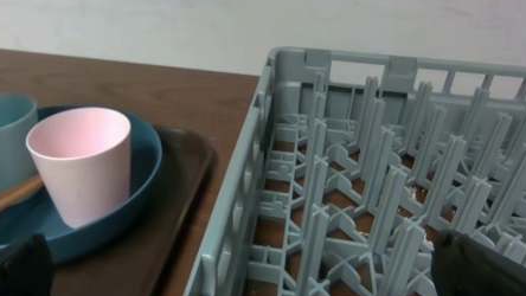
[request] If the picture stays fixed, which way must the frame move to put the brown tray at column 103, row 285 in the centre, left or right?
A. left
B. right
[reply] A. left
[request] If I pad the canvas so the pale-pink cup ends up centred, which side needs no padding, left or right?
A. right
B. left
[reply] A. right
